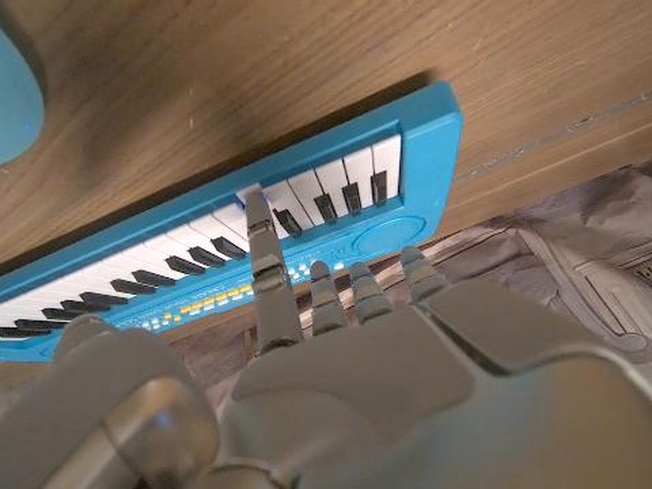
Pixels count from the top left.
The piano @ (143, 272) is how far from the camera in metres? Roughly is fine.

0.21 m

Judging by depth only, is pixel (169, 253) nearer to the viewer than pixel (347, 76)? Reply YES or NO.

NO

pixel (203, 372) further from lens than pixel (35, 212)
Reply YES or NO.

YES

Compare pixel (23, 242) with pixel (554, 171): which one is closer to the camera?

Pixel (23, 242)

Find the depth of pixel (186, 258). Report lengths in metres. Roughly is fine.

0.21 m

